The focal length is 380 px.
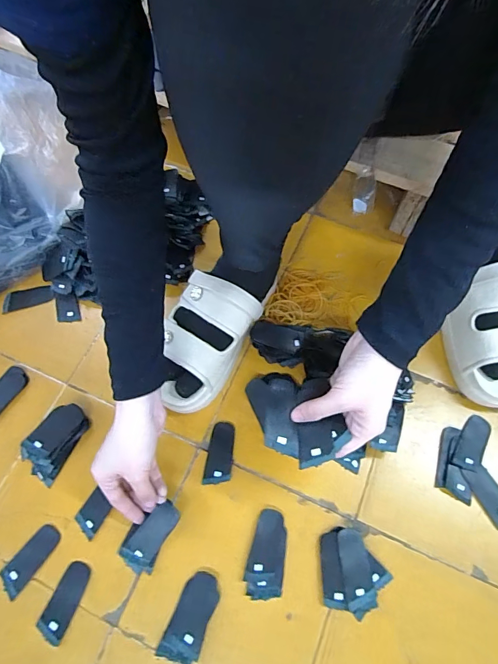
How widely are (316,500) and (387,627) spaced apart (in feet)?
0.448

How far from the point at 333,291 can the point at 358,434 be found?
257mm

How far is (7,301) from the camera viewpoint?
0.552 metres

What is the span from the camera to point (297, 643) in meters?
0.395

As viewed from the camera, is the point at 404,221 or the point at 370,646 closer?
the point at 370,646

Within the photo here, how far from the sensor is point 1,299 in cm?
55.1

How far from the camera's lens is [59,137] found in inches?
19.53

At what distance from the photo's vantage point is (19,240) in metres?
0.538

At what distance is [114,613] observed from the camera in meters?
0.405

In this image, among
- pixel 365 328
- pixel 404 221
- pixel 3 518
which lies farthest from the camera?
pixel 404 221

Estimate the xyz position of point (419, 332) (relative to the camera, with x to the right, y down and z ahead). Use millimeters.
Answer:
(139, 0, 314)

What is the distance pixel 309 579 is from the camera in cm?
41.7

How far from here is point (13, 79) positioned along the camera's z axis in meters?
0.452

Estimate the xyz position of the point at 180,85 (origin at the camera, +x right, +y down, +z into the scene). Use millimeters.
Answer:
(-44, -157, 244)

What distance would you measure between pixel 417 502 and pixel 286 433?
213 mm

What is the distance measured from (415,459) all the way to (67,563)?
16.59 inches

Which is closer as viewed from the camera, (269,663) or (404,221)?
(269,663)

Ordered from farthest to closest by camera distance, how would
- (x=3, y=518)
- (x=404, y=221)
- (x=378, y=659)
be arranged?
(x=404, y=221) → (x=3, y=518) → (x=378, y=659)

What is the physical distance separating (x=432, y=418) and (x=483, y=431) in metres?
0.061

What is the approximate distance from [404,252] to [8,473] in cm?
51.0

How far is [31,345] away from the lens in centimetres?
53.1

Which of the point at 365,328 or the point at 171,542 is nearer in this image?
the point at 365,328

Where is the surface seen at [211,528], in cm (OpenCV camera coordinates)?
(-4.3, 22.4, 43.4)
